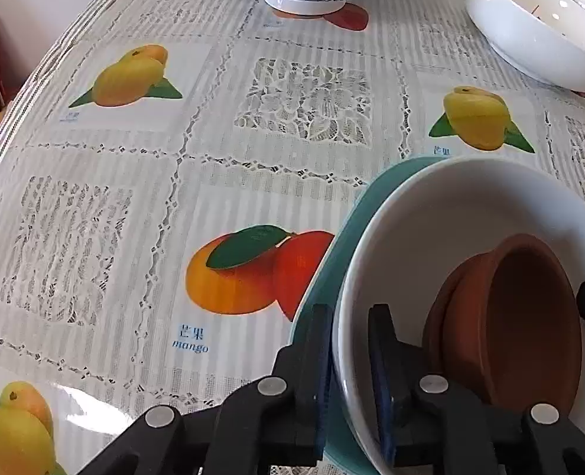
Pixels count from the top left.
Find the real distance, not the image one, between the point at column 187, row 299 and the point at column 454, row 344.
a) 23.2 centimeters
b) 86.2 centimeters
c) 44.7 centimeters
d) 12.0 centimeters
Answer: d
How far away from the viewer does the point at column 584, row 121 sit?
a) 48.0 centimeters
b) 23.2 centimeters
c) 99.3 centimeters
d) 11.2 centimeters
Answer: b
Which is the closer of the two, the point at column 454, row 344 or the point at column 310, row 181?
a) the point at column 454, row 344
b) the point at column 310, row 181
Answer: a
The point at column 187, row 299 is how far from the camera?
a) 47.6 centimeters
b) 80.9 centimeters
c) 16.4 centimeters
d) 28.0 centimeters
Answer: c
